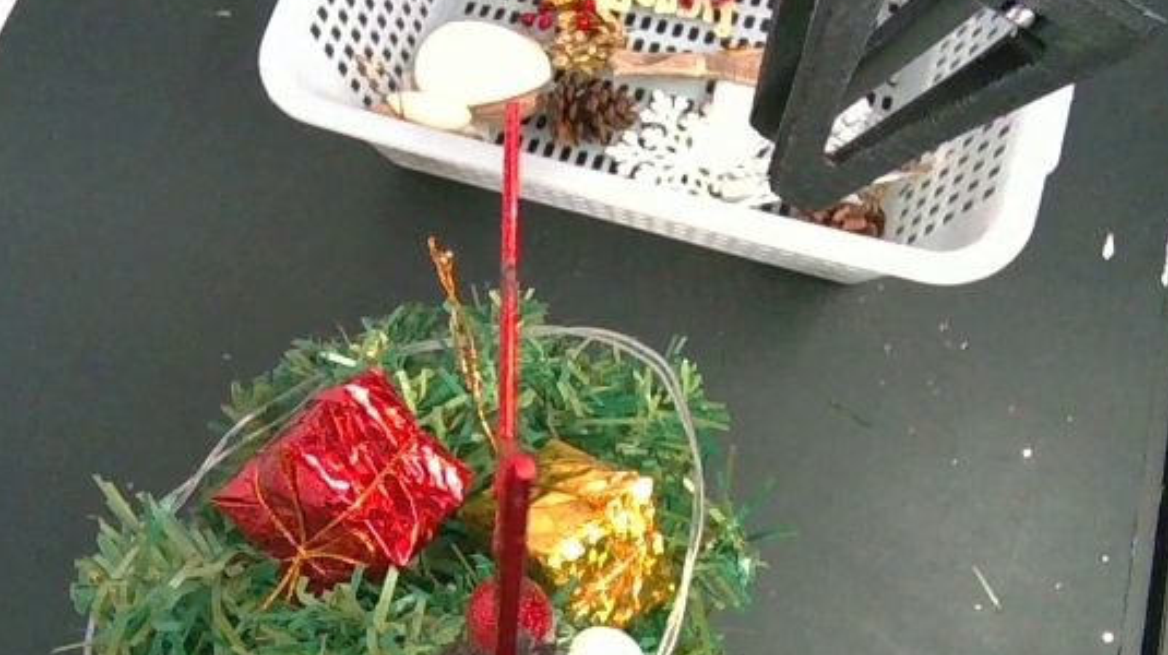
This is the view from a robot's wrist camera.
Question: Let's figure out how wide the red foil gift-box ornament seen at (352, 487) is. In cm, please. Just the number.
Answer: 3.8

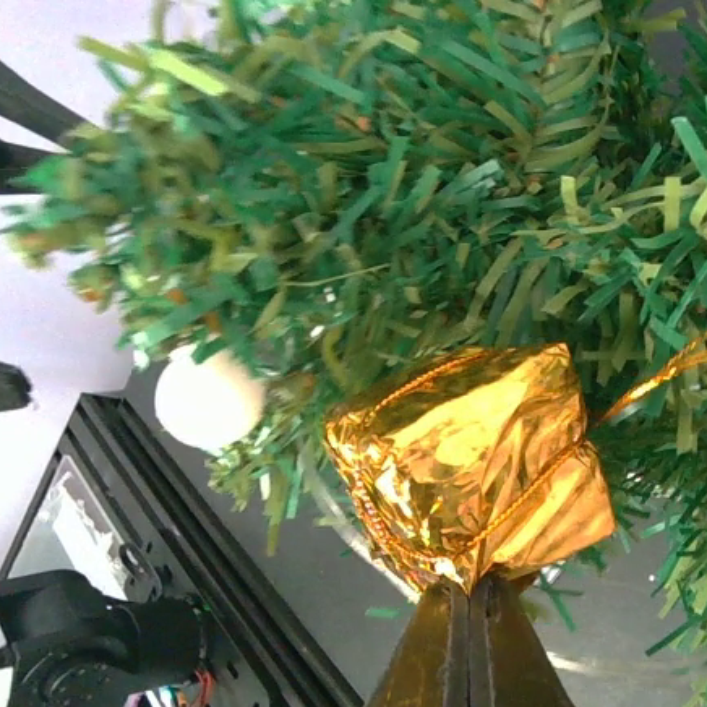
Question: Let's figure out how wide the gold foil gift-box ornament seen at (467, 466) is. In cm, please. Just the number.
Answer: 3.7

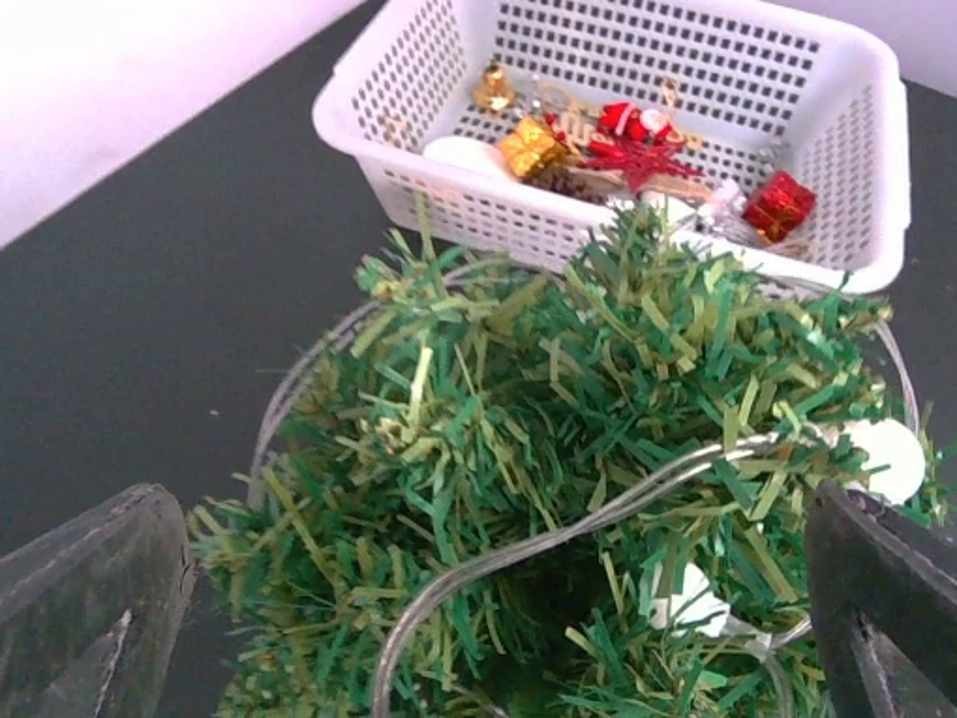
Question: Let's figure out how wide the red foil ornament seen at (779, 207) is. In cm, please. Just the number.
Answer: 4.0

